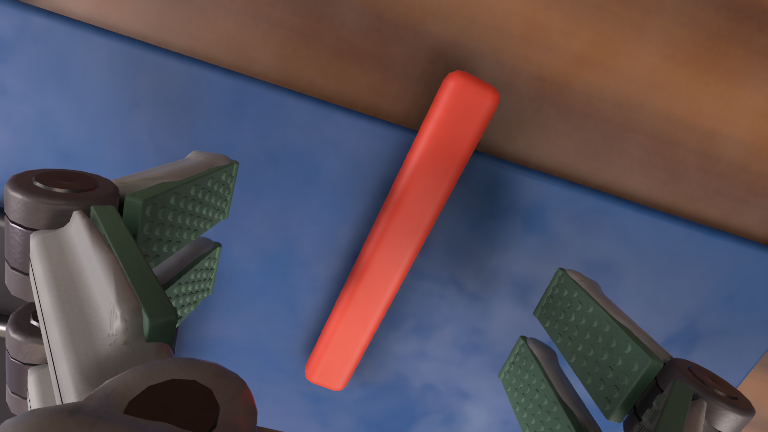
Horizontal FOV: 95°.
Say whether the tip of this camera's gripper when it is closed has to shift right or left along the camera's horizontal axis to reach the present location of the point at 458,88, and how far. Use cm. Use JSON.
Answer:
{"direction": "right", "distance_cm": 2.6}

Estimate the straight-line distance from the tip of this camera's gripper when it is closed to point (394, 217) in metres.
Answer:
0.025

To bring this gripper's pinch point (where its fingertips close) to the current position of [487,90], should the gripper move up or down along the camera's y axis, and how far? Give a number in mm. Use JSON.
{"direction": "up", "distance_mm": 66}

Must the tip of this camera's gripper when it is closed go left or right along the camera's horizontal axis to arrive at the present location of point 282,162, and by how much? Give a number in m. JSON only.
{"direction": "left", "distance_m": 0.040}

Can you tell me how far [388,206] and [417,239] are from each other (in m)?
0.017

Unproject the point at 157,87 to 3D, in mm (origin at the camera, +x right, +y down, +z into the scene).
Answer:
(-85, -48, 135)

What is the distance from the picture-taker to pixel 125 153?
0.143m

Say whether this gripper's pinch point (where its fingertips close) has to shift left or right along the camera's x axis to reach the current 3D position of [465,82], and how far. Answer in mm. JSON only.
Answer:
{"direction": "right", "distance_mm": 29}

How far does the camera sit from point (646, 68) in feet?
0.451

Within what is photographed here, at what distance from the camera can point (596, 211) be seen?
148mm

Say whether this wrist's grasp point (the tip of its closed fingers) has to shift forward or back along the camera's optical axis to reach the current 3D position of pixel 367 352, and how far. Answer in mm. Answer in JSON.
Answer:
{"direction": "forward", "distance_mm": 45}

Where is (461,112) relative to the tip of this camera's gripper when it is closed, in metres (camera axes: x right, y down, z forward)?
(0.028, -0.058, -0.003)

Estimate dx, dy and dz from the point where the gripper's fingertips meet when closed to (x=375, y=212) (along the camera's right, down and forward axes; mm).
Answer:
(-3, -24, 22)

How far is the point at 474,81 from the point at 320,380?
0.141 m

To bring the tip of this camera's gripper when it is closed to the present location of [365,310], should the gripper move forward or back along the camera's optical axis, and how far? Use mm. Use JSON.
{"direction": "forward", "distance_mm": 24}

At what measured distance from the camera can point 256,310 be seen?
0.166 metres

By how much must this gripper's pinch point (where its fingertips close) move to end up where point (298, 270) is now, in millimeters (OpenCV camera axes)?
(-37, 2, 31)

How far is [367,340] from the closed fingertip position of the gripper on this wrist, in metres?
0.044

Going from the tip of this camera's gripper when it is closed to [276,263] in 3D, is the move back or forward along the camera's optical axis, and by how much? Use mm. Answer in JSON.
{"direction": "forward", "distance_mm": 31}

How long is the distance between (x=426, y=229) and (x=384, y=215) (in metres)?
0.017
